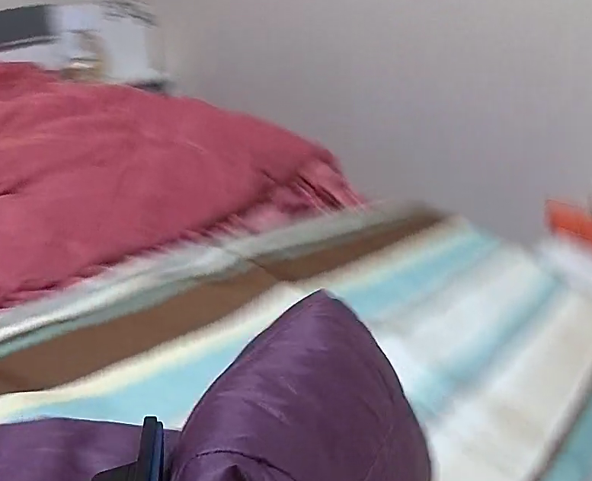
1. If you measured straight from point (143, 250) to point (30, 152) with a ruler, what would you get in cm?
32.6
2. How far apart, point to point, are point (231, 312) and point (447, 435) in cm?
16.0
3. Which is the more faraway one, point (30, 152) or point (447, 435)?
point (30, 152)
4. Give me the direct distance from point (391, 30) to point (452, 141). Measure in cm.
36.1
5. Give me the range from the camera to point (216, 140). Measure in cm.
67.4
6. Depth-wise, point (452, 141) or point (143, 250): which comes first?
point (143, 250)
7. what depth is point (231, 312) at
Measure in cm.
30.9
